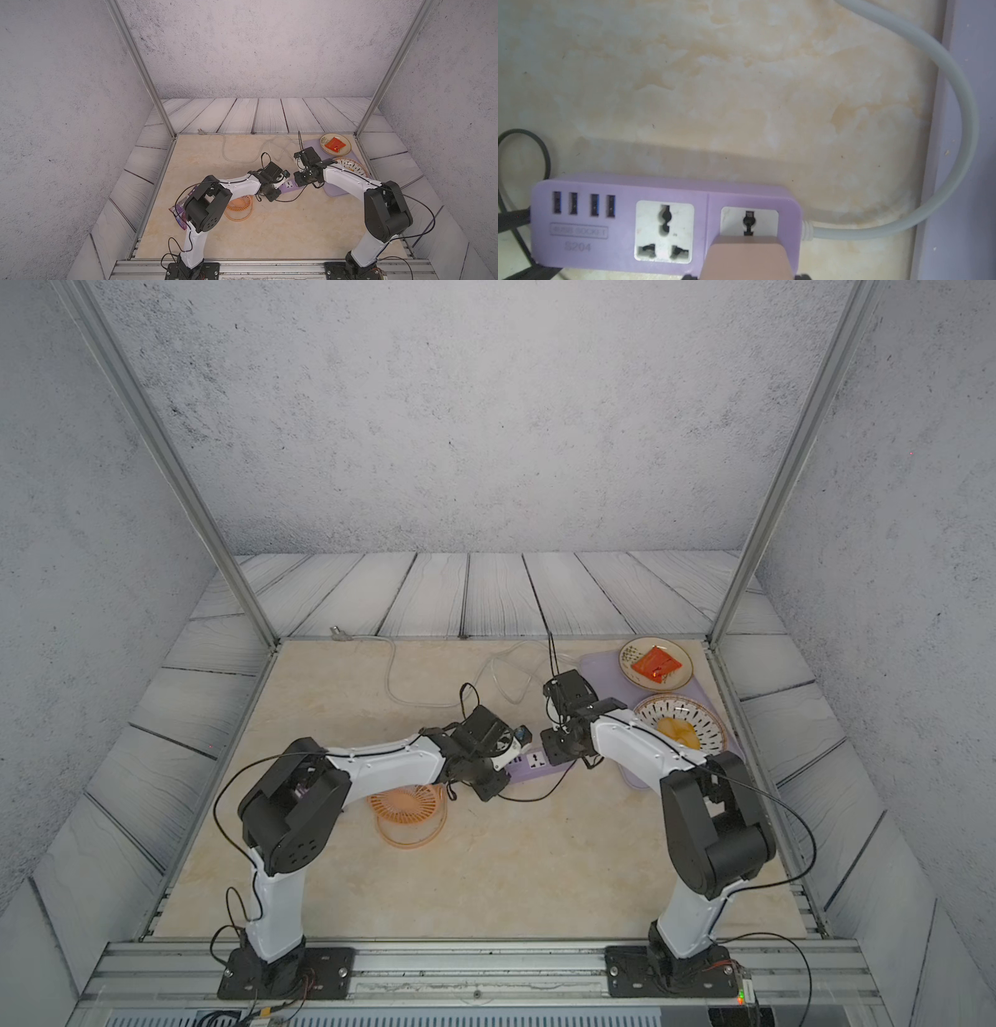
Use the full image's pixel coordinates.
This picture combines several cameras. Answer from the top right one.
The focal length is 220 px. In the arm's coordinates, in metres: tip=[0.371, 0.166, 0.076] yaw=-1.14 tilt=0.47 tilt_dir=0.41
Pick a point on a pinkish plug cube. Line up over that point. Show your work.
Pinkish plug cube: at (745, 269)
Spot straight below the gripper: (747, 271)
Error right in the image ≈ -0.001 m
Error up in the image ≈ 0.004 m
Image right, in the arm's axes = (cos(yaw), sin(yaw)) = (cos(-1.14), sin(-1.14)) = (0.418, -0.909)
Image up, in the arm's axes = (-sin(yaw), cos(yaw)) = (0.909, 0.418)
Move = error right × image right + error up × image up = -0.001 × (0.418, -0.909) + 0.004 × (0.909, 0.418) = (0.003, 0.003) m
Target = tip + move = (0.371, 0.166) + (0.003, 0.003) = (0.374, 0.169) m
Length of the move = √(0.003² + 0.003²) = 0.004 m
Already lined up (within 0.02 m)? 0.004 < 0.02, so yes
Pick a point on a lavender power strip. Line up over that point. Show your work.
Lavender power strip: at (589, 250)
Spot straight below the gripper: (747, 271)
Error right in the image ≈ -0.091 m
Error up in the image ≈ -0.004 m
Image right, in the arm's axes = (cos(yaw), sin(yaw)) = (cos(-1.14), sin(-1.14)) = (0.418, -0.909)
Image up, in the arm's axes = (-sin(yaw), cos(yaw)) = (0.909, 0.418)
Move = error right × image right + error up × image up = -0.091 × (0.418, -0.909) + (-0.004) × (0.909, 0.418) = (-0.042, 0.081) m
Target = tip + move = (0.371, 0.166) + (-0.042, 0.081) = (0.329, 0.247) m
Length of the move = √((-0.042)² + 0.081²) = 0.091 m
Already lined up (within 0.02 m)? 0.091 ≥ 0.02, so no
